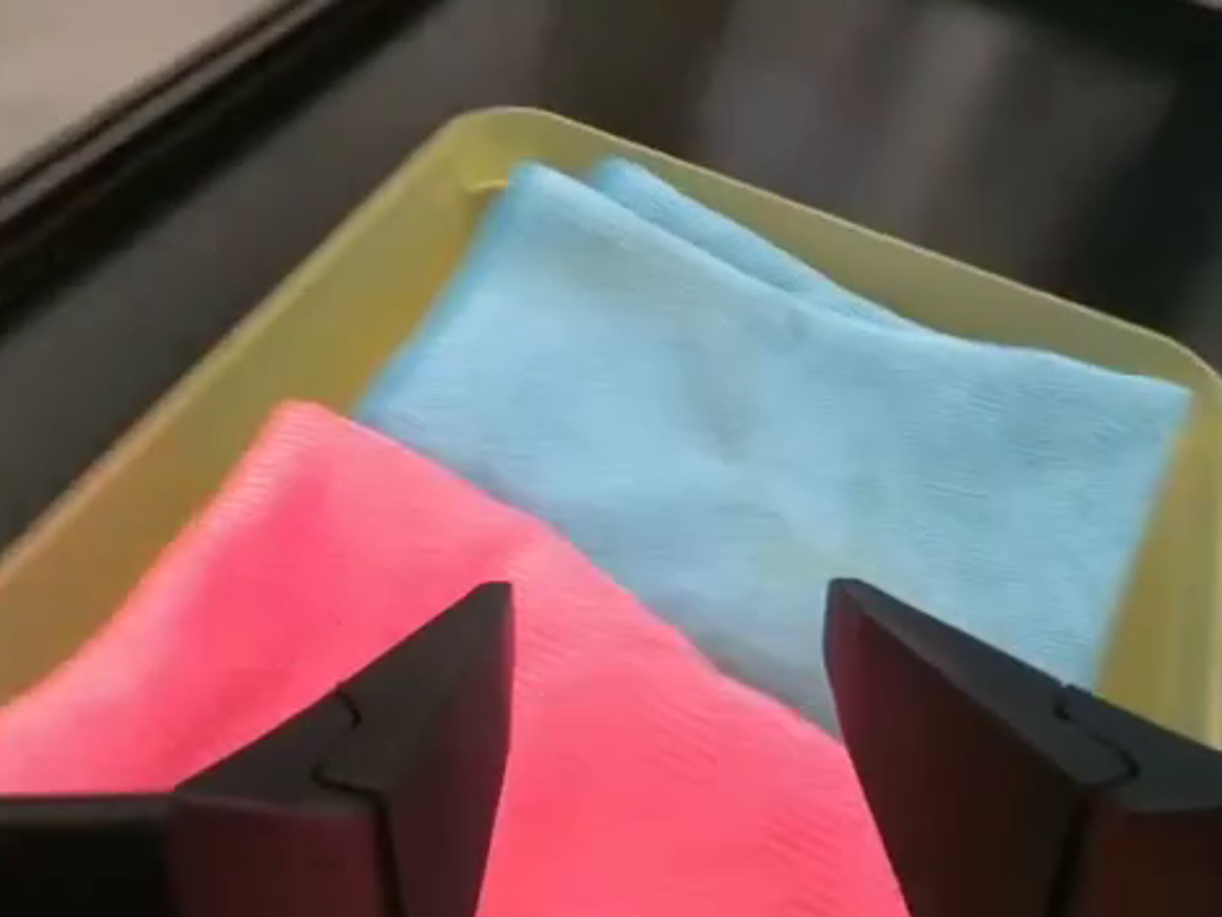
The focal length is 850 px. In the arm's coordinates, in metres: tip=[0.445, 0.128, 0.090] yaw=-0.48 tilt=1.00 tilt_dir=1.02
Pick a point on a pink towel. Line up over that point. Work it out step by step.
Pink towel: pixel (681, 829)
Going straight down, the gripper lands at: (642, 715)
Gap right in the image ≈ 0.005 m
Gap up in the image ≈ -0.016 m
Image right, in the arm's axes = (cos(yaw), sin(yaw)) = (cos(-0.48), sin(-0.48)) = (0.887, -0.462)
Image up, in the arm's axes = (-sin(yaw), cos(yaw)) = (0.462, 0.887)
Move = gap right × image right + gap up × image up = 0.005 × (0.887, -0.462) + (-0.016) × (0.462, 0.887) = (-0.003, -0.017) m
Target = tip + move = (0.445, 0.128) + (-0.003, -0.017) = (0.442, 0.111) m
Distance to move = √((-0.003)² + (-0.017)²) = 0.017 m
Lined up before moving (within 0.02 m)? 0.017 < 0.02, so yes
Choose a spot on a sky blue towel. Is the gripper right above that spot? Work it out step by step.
Sky blue towel: pixel (762, 441)
Going straight down, the gripper lands at: (642, 715)
Gap right in the image ≈ 0.028 m
Gap up in the image ≈ 0.062 m
Image right, in the arm's axes = (cos(yaw), sin(yaw)) = (cos(-0.48), sin(-0.48)) = (0.887, -0.462)
Image up, in the arm's axes = (-sin(yaw), cos(yaw)) = (0.462, 0.887)
Move = gap right × image right + gap up × image up = 0.028 × (0.887, -0.462) + 0.062 × (0.462, 0.887) = (0.053, 0.042) m
Target = tip + move = (0.445, 0.128) + (0.053, 0.042) = (0.498, 0.170) m
Distance to move = √(0.053² + 0.042²) = 0.068 m
Lined up (within 0.02 m)? 0.068 ≥ 0.02, so no
